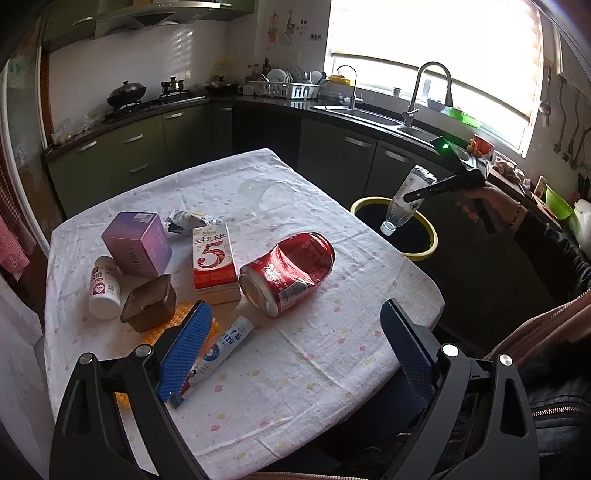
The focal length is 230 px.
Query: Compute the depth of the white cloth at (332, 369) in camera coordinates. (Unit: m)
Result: approximately 0.215m
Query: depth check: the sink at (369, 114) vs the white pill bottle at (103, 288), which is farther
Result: the sink
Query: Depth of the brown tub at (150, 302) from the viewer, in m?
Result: approximately 0.201m
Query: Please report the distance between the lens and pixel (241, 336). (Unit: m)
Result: approximately 0.207m
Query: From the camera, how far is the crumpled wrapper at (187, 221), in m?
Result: approximately 0.330m
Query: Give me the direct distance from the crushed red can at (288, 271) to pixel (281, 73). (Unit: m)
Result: approximately 1.631m
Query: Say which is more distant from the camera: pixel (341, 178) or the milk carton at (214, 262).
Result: pixel (341, 178)
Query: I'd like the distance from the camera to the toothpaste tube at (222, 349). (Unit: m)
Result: approximately 0.194m
